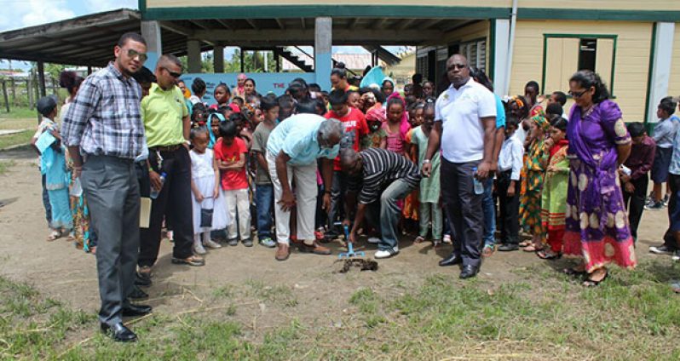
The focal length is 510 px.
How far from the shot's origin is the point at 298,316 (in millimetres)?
3756

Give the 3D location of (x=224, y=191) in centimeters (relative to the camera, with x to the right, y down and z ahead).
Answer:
(-125, 12, 554)

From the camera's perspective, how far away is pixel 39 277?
456 centimetres

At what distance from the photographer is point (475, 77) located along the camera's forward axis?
195 inches

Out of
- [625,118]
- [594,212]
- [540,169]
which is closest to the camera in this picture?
[594,212]

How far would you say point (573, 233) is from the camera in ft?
14.8

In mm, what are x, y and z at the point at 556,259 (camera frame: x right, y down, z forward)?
(2141, 778, 5043)

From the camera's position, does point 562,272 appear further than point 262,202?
No

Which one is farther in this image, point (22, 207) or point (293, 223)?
point (22, 207)

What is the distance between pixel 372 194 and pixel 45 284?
9.84 feet

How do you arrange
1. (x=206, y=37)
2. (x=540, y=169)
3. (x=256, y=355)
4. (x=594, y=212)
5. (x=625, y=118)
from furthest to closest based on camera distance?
(x=206, y=37) > (x=625, y=118) > (x=540, y=169) > (x=594, y=212) > (x=256, y=355)

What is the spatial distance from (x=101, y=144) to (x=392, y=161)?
2.73 meters

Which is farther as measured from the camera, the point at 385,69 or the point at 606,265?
the point at 385,69

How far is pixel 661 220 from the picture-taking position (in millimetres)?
6539

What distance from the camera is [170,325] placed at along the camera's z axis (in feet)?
11.8

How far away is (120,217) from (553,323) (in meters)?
3.05

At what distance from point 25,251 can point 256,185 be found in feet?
8.15

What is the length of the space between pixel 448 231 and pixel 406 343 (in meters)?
2.50

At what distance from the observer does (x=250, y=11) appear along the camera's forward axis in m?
10.7

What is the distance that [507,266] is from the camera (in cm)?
485

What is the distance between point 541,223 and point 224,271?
3169 millimetres

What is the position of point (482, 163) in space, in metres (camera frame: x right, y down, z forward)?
(1.24, -0.15, 4.44)

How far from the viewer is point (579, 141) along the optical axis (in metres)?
4.22
